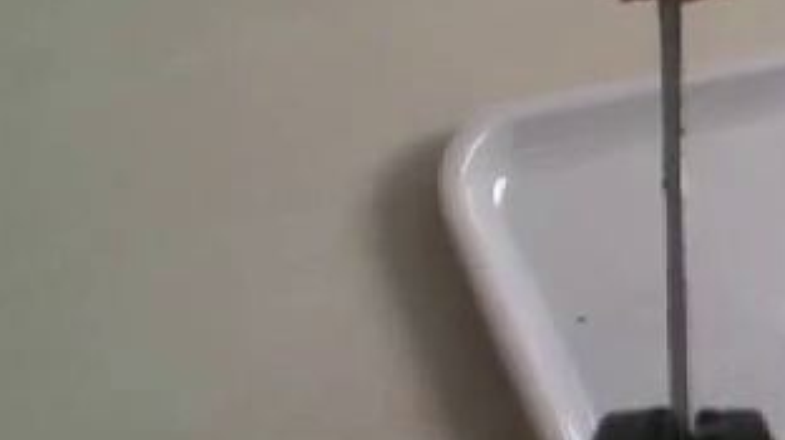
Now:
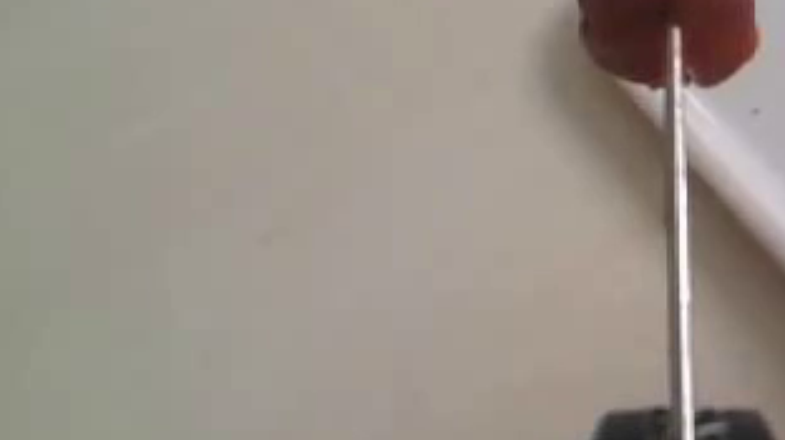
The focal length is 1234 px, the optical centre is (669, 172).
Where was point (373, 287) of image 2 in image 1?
[111, 400]
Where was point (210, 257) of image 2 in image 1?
out of view
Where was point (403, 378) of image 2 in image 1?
out of view
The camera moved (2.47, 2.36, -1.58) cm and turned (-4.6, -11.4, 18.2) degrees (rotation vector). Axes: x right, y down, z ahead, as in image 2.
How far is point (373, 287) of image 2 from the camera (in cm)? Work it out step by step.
Match in image 1: (111, 400)
Lens distortion: small
Corrected for the turn = (111, 400) rotated by (4.6, 11.4, -18.2) degrees = (463, 403)
Shift in y = 403 - 287 = 116 px
Pixels from centre = 403 - 172 = 231 px
Depth = (focal length * move down - pixels from centre * move ahead) / shift = (1234 * 2.36 - 231 * (-1.58)) / 116 = (2912.24 - (-364.98)) / 116 = 3277.22 / 116 = 28.3 cm
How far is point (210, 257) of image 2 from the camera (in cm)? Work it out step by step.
Match in image 1: out of view, so can't triangulate
Depth by eye ~ 29.5 cm
